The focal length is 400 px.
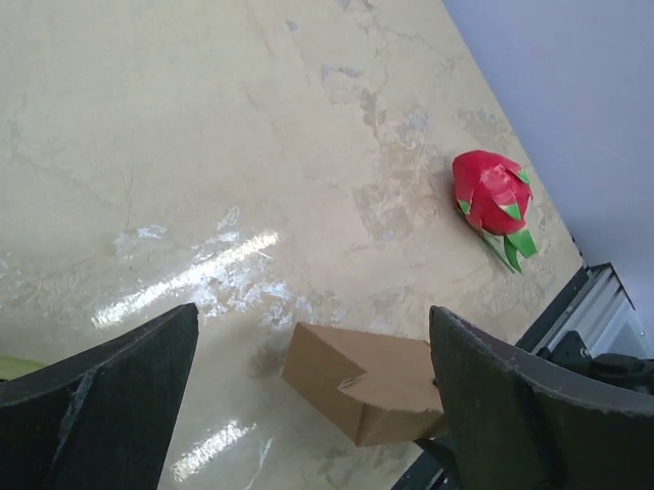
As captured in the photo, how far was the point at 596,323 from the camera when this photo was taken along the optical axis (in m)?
0.661

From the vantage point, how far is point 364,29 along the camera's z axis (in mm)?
570

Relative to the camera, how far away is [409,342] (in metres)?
0.411

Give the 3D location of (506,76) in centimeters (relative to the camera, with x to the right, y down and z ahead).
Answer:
(31.0, -30.9, 70.9)

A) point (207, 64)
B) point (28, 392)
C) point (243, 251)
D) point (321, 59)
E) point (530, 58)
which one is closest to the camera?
point (28, 392)

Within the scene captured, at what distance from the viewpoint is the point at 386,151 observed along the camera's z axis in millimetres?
530

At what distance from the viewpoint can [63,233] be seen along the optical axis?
0.326m

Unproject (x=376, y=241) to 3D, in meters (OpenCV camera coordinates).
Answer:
(0.052, -0.008, 0.484)

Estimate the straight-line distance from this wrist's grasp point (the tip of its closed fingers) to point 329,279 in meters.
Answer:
0.291

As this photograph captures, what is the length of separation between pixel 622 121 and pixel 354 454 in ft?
2.073

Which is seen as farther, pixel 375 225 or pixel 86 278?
pixel 375 225

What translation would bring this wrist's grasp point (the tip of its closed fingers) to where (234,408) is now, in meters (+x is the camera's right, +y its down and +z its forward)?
(-0.081, 0.121, 0.210)

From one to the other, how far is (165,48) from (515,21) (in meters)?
0.571

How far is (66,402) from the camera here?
7.4cm

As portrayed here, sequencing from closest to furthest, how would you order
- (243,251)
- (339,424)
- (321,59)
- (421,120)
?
(339,424) → (243,251) → (321,59) → (421,120)

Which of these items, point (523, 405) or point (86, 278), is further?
point (86, 278)

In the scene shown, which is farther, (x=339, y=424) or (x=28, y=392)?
(x=339, y=424)

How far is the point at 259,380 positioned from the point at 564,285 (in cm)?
53.7

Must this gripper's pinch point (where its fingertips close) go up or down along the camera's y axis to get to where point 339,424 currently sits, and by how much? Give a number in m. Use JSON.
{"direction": "down", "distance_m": 0.101}

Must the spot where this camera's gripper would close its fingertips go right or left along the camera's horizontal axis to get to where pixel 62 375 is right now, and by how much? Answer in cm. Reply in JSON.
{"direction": "left", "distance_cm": 4.8}

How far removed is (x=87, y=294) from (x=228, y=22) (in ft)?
1.109

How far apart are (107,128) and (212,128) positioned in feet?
0.319

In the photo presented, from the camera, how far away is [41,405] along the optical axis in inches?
2.66

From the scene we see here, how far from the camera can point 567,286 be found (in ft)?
2.173

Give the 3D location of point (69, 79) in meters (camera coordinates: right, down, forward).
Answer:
(-0.240, -0.154, 0.359)

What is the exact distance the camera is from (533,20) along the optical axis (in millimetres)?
643

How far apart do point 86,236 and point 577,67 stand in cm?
72.2
